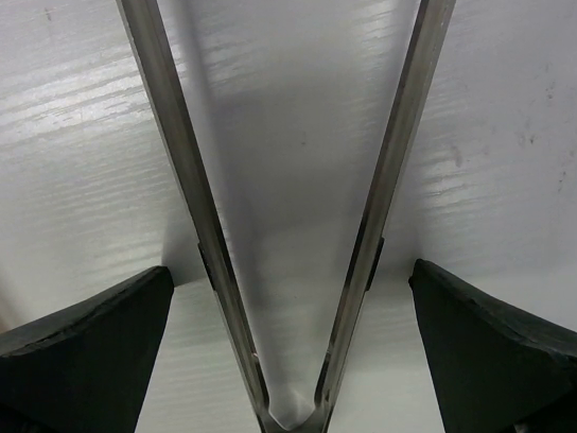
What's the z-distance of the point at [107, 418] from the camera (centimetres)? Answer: About 10.2 cm from the camera.
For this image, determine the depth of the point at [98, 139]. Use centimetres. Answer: It's 13.2 cm away.
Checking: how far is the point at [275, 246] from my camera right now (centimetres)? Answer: Roughly 14.5 cm.
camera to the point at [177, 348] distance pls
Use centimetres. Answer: The camera is 16.4 cm from the point at [177, 348].
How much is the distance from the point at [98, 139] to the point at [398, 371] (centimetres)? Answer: Somewhere around 13.8 cm.
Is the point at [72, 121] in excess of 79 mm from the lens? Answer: yes
